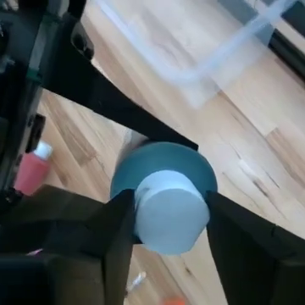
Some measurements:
- L/R offset to the white cap at (164, 203): Left by 0.4cm
- depth of the white cap at (164, 203): 9.7cm
